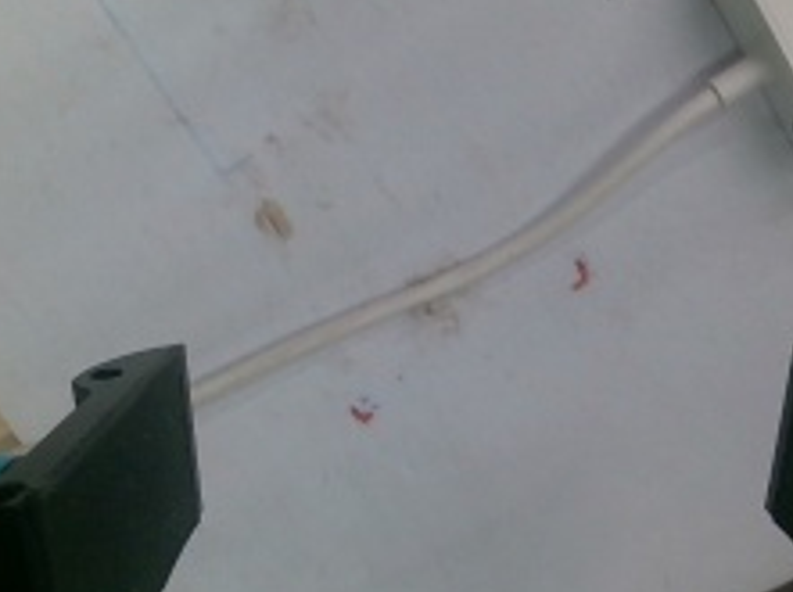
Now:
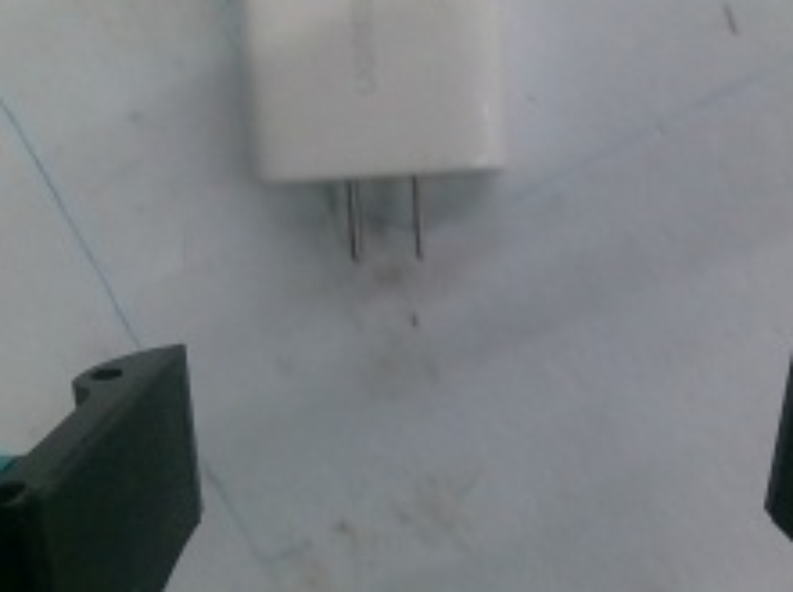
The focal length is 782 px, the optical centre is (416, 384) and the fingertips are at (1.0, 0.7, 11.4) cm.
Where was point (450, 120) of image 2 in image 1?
out of view
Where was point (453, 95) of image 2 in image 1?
out of view
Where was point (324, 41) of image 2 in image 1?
out of view
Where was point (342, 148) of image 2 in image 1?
out of view
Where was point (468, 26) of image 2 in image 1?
out of view
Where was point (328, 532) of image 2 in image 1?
[262, 144]
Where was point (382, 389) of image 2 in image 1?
[282, 36]
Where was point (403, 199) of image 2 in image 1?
out of view
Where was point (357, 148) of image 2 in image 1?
out of view
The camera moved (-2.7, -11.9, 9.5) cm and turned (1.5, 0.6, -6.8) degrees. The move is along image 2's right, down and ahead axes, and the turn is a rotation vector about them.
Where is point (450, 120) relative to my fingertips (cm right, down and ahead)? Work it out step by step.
Same point in image 1: out of view, so can't triangulate
Depth ≈ 13.2 cm
Right of the camera = (x - centre x) * depth / focal length = (450 - 416) * 13.2 / 782 = 0.6 cm
Down from the camera = (y - centre y) * depth / focal length = (120 - 384) * 13.2 / 782 = -4.5 cm
Offset = (right, down, depth) - fingertips = (0.6, -4.5, 13.2) - (1.0, 0.7, 11.4) = (-0.4, -5.2, 1.8) cm
Would closing now pinch that exact spot? no
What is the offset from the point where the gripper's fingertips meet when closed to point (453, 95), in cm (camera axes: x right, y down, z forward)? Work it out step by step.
Same point in image 1: out of view, so can't triangulate
Depth ≈ 13.1 cm
Right of the camera = (x - centre x) * depth / focal length = (453 - 416) * 13.1 / 782 = 0.6 cm
Down from the camera = (y - centre y) * depth / focal length = (95 - 384) * 13.1 / 782 = -4.8 cm
Offset = (right, down, depth) - fingertips = (0.6, -4.8, 13.1) - (1.0, 0.7, 11.4) = (-0.4, -5.5, 1.7) cm
Would closing now pinch that exact spot? no
